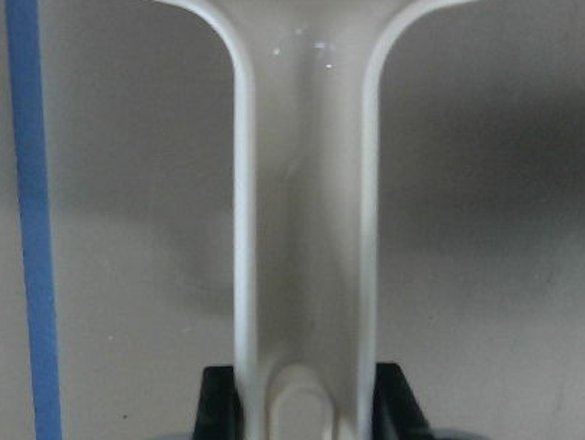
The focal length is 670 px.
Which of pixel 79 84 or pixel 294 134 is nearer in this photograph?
pixel 294 134

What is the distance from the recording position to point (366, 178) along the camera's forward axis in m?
0.152

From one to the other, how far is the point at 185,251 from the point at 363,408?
0.335ft

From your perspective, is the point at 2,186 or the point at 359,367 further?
the point at 2,186

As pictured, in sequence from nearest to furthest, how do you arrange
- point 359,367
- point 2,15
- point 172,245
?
point 359,367
point 2,15
point 172,245

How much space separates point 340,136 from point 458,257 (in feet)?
0.316

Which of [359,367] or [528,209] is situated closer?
[359,367]

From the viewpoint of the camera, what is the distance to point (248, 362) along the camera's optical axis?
146 mm

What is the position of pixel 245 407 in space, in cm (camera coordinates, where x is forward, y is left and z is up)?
(14.5, 1.0, -4.1)

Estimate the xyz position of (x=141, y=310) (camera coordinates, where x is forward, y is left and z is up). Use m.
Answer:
(0.235, 0.053, -0.032)

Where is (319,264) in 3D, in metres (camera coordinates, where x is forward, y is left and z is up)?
(0.157, -0.006, -0.010)

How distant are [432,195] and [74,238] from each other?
0.400 ft

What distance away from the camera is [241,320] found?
0.148 metres

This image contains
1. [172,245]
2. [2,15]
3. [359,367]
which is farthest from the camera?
[172,245]

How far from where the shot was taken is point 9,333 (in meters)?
0.235

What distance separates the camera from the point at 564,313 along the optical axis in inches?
9.54

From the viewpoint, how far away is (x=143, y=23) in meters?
0.207

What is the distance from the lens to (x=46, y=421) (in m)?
0.247

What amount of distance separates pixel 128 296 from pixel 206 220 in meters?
0.040

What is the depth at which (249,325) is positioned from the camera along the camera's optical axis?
148mm

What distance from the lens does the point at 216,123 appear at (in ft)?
0.712

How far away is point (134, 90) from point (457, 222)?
11.5 centimetres

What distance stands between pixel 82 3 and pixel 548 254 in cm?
17.3
